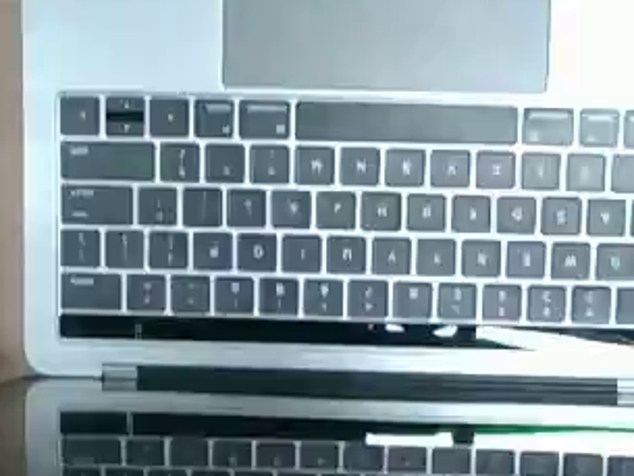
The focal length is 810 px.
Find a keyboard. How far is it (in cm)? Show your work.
Position in the image: (225, 208)
Edge pixels: (378, 320), (384, 104)
Span in pixels = sqrt((384 - 378)^2 + (320 - 104)^2) = 216 px
True span: about 9.1 cm
Distance = focal length * true span / span in pixels = 810 * 9.1 / 216 = 34.1 cm
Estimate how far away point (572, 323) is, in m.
0.343
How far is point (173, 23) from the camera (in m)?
0.334
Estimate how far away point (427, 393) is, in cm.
34.4
